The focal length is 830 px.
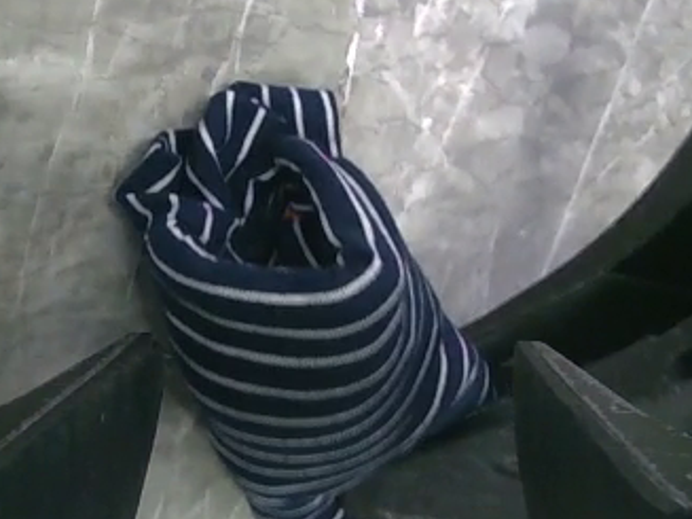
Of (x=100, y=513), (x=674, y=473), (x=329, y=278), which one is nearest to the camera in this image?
(x=674, y=473)

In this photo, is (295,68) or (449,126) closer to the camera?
(295,68)

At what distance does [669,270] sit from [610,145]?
121 millimetres

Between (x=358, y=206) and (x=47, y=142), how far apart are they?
0.058 m

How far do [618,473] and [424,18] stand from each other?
15.5 centimetres

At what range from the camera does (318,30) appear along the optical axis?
19.0 centimetres

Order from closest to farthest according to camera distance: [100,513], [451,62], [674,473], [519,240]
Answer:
1. [674,473]
2. [100,513]
3. [451,62]
4. [519,240]

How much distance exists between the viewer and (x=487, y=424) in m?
0.176

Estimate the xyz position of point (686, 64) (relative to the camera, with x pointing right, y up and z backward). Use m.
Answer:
(0.141, 0.081, -0.338)

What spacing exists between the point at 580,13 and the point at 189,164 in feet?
0.534

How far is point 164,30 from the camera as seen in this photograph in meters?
0.162

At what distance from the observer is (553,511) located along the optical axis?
11.7cm

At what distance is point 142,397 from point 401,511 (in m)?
0.071

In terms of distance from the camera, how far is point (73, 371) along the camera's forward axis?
12.3 cm

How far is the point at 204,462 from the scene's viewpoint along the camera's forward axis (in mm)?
194

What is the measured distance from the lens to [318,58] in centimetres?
19.2

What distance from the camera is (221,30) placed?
17.1 centimetres

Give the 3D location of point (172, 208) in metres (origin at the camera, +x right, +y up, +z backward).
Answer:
(-0.033, 0.010, -0.157)

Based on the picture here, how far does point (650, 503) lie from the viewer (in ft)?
0.254

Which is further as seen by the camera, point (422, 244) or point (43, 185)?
point (422, 244)

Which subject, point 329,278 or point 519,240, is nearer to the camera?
point 329,278

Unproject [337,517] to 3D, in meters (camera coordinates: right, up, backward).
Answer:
(-0.002, -0.058, -0.186)

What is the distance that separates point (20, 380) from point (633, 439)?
11.2cm
